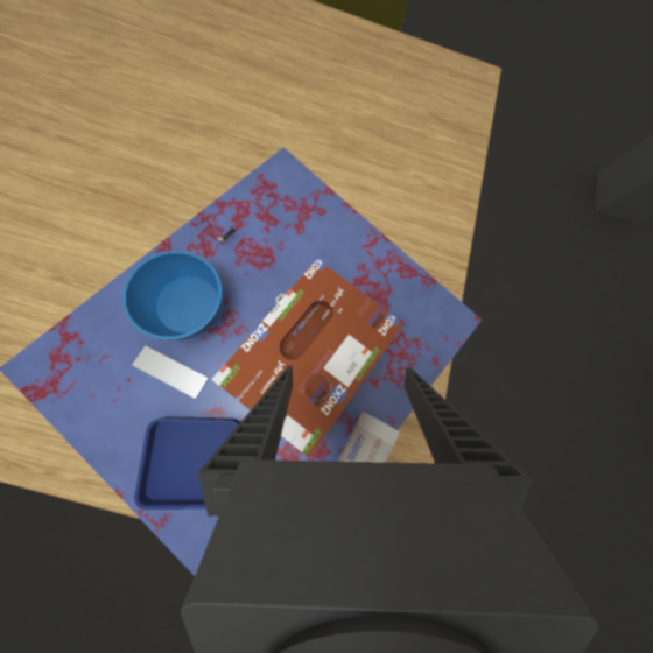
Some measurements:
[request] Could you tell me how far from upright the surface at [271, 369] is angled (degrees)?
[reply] about 90°
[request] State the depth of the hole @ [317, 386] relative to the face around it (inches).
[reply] about 0.2 inches
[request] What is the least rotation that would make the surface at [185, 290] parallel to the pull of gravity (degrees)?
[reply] about 90°
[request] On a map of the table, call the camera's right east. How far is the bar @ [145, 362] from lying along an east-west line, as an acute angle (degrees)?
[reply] about 27°
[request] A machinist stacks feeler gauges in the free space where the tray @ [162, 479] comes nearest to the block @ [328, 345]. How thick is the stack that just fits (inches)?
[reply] about 1.1 inches
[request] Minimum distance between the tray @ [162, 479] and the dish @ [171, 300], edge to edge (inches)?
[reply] about 3.1 inches
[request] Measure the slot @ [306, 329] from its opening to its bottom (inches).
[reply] about 0.6 inches
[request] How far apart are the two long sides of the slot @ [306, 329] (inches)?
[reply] about 0.9 inches
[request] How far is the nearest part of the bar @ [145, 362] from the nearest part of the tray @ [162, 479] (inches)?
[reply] about 0.8 inches
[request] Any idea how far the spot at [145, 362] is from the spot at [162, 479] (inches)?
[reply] about 4.8 inches
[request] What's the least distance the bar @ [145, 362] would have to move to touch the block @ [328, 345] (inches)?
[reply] about 1.0 inches
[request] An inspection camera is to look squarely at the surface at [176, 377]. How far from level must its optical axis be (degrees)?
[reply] about 90°
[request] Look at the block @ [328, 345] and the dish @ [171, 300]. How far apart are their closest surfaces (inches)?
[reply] about 1.9 inches
